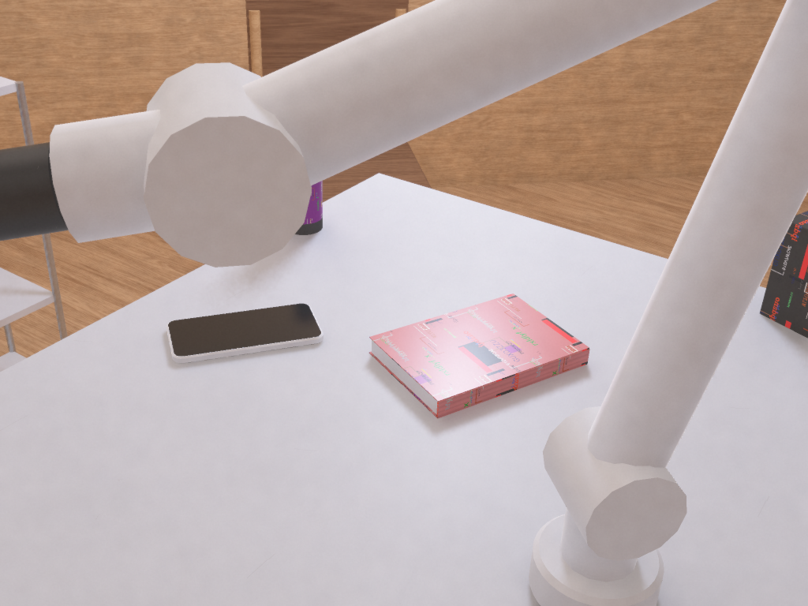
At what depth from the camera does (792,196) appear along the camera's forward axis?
0.521 metres

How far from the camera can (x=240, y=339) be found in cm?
94.8

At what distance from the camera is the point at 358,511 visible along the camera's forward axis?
29.59 inches

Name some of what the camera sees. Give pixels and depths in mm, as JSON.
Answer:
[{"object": "phone", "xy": [242, 333], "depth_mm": 958}]

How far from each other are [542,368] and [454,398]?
104 millimetres

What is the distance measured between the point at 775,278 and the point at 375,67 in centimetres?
73.1

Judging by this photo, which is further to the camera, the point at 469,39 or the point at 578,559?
the point at 578,559

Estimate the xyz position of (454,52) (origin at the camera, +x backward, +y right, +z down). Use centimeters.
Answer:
(-41.8, 2.2, -11.1)

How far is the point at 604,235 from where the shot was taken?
126.55 inches

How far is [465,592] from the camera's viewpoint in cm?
68.3

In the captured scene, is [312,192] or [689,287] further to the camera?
[312,192]

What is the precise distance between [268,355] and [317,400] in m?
0.091

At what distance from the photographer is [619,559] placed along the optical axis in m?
0.623

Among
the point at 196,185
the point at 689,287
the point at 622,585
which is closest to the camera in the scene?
the point at 196,185

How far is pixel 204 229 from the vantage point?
0.409m

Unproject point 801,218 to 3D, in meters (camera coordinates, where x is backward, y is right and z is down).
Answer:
(-0.989, 0.417, -0.089)

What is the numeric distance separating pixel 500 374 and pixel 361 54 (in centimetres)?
51.6

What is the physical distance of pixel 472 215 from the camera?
1.239m
